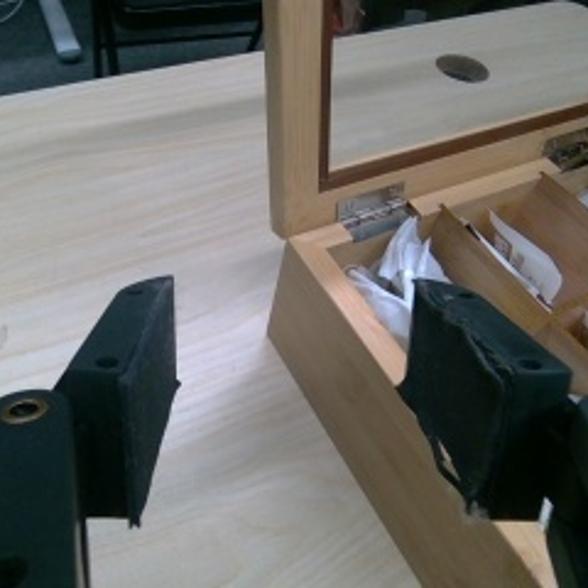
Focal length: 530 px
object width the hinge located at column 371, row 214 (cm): 2
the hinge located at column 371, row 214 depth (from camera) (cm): 24
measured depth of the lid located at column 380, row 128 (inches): 10
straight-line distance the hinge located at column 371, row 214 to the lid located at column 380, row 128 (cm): 4
